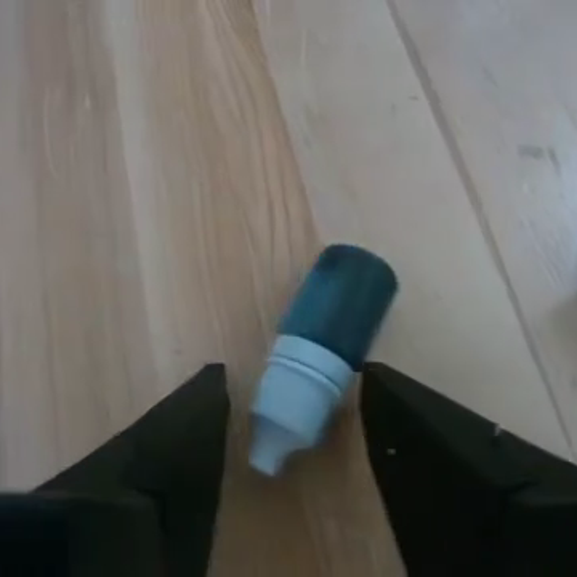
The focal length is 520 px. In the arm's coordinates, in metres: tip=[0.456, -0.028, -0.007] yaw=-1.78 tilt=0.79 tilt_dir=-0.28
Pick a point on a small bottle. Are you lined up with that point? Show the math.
Small bottle: at (316, 356)
Spot straight below the gripper: (299, 383)
Offset right in the picture ≈ 0.001 m
Offset up in the picture ≈ 0.000 m
Picture right, in the arm's axes = (cos(yaw), sin(yaw)) = (cos(-1.78), sin(-1.78)) = (-0.208, -0.978)
Picture up, in the arm's axes = (-sin(yaw), cos(yaw)) = (0.978, -0.208)
Move = offset right × picture right + offset up × picture up = 0.001 × (-0.208, -0.978) + 0.000 × (0.978, -0.208) = (0.000, -0.001) m
Goal = tip + move = (0.456, -0.028) + (0.000, -0.001) = (0.456, -0.029) m
Length of the move = √(0.000² + (-0.001)²) = 0.001 m
Lined up (within 0.02 m)? 0.001 < 0.02, so yes
